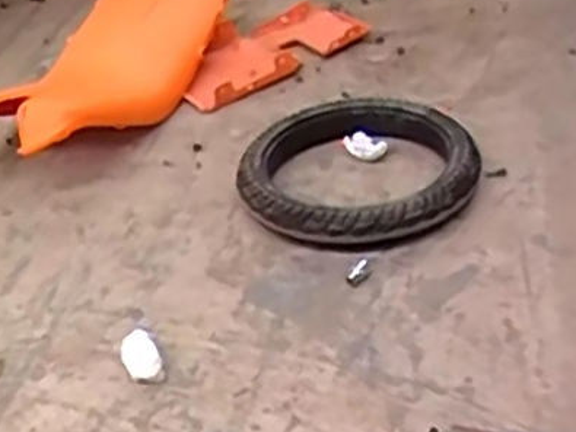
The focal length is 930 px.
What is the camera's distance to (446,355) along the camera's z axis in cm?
117.2

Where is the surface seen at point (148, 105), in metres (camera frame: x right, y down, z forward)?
(-0.259, -0.204, 1.719)

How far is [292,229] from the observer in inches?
53.56

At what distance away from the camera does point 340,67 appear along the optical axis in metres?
1.86

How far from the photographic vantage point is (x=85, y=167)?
1.62 m

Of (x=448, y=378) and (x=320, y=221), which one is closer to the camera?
(x=448, y=378)

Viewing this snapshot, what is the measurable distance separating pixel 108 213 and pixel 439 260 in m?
0.53

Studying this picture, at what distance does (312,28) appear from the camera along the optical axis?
6.422ft

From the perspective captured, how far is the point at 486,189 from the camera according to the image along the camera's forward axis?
147.3 cm

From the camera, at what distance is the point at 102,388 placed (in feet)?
3.85

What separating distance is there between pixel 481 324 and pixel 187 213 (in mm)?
506

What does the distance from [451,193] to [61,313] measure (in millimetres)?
587

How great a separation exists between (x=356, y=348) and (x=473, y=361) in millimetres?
147

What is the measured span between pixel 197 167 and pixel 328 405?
1.971ft

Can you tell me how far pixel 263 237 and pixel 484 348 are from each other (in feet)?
1.25

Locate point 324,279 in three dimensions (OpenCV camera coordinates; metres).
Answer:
(0.052, 0.090, 1.317)

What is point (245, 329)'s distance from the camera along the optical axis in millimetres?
1242

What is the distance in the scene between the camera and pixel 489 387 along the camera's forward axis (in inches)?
44.29

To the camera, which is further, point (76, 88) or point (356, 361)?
point (76, 88)

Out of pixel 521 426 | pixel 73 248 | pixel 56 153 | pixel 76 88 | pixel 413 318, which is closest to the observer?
pixel 521 426

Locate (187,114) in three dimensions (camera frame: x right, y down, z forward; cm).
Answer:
(-18.8, -18.9, 173.3)

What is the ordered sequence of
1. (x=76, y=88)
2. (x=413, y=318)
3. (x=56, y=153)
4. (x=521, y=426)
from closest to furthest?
(x=521, y=426), (x=413, y=318), (x=56, y=153), (x=76, y=88)

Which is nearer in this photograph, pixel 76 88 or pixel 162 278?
pixel 162 278
